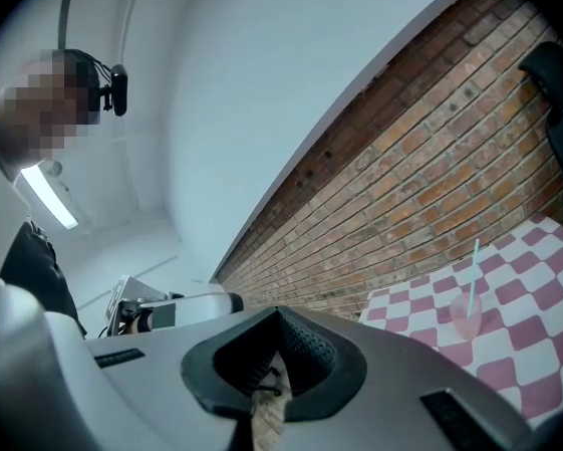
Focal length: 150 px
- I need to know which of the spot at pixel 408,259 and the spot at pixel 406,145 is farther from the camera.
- The spot at pixel 408,259 is farther.
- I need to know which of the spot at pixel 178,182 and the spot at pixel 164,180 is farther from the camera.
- The spot at pixel 164,180 is farther.
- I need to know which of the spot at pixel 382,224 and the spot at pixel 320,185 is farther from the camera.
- The spot at pixel 320,185 is farther.
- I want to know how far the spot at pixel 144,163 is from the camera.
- It's about 156.9 centimetres away.
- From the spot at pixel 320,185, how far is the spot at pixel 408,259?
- 48.3 centimetres
